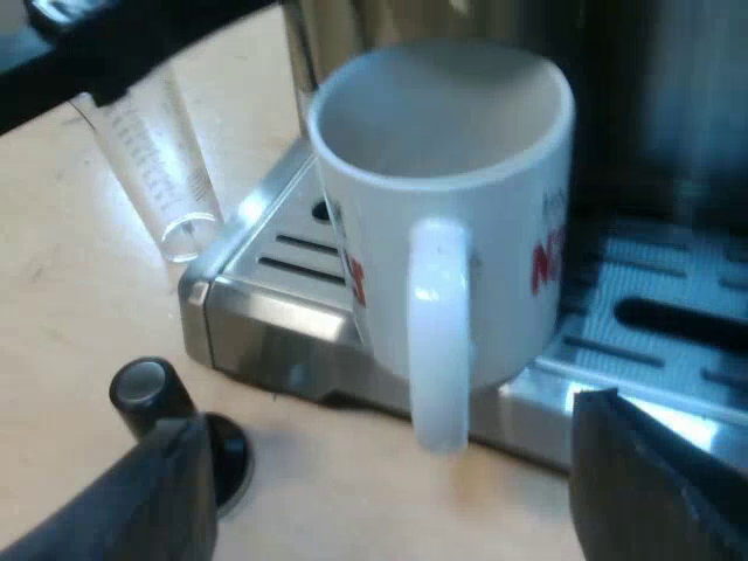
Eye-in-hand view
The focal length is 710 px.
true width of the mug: 7.4 cm
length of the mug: 12.3 cm
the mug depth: 25.2 cm
